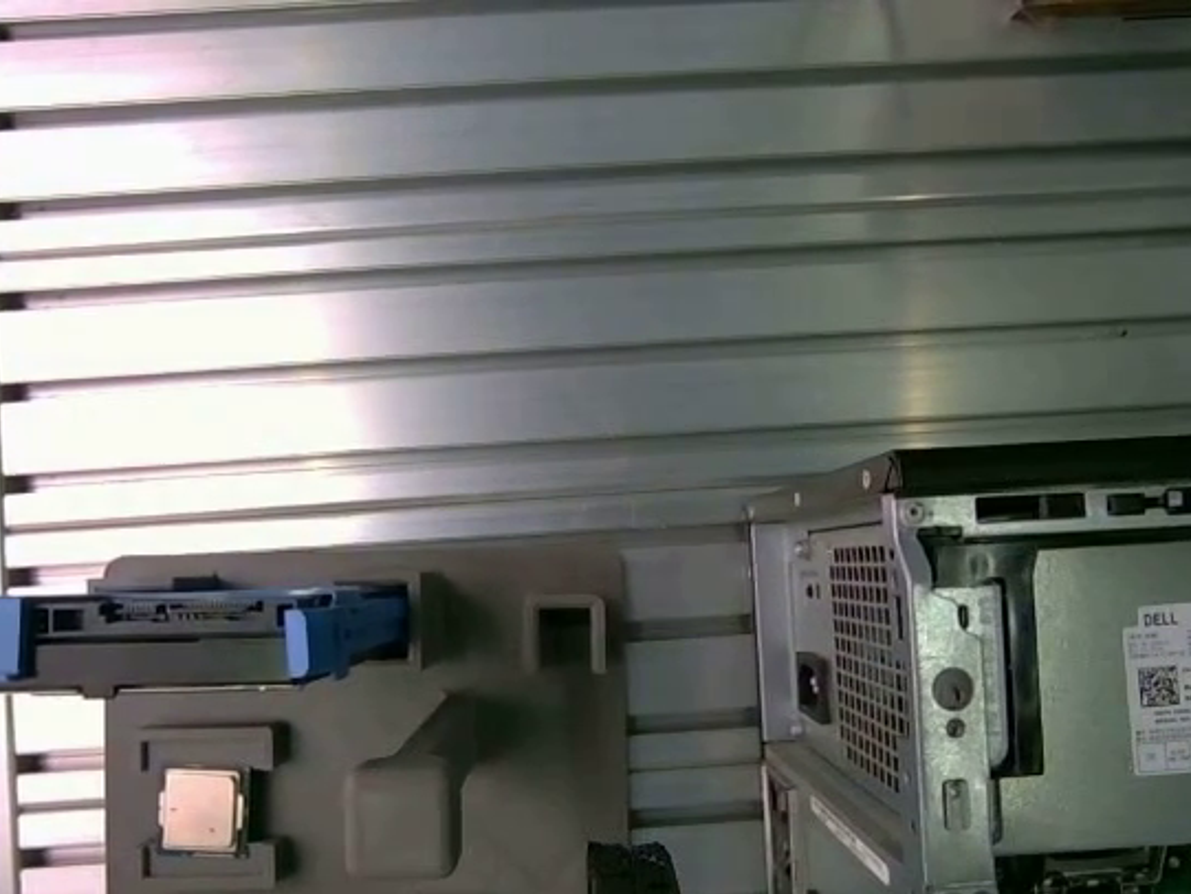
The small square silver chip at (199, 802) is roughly 0.033 m across.
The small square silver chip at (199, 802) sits 0.346 m from the camera.
